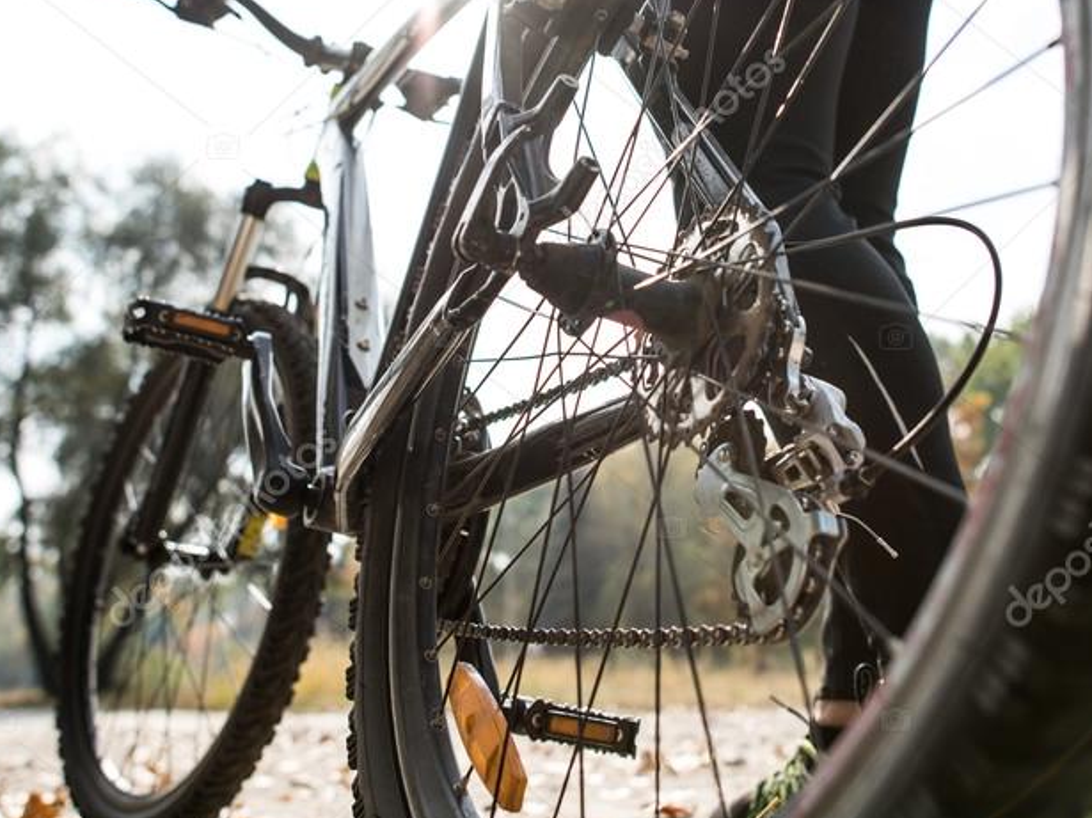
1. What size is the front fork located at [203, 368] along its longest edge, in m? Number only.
0.471
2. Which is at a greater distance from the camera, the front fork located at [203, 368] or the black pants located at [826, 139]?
front fork
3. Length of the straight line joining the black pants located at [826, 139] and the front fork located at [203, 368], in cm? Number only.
105.9
